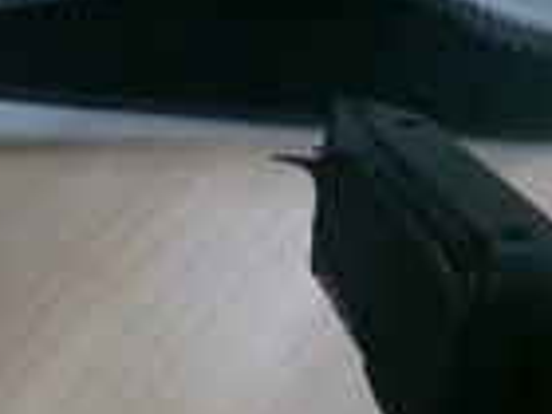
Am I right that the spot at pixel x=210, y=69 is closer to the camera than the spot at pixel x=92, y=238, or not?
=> yes
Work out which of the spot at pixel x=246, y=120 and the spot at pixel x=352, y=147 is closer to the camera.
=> the spot at pixel x=352, y=147
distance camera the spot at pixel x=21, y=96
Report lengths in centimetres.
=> 16.4cm
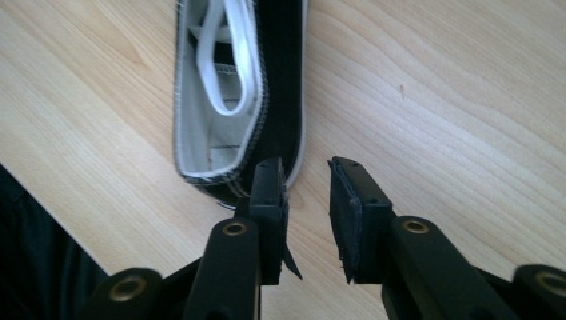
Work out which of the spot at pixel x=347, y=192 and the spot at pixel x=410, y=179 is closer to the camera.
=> the spot at pixel x=347, y=192
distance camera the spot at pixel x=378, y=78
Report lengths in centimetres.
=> 19.4cm
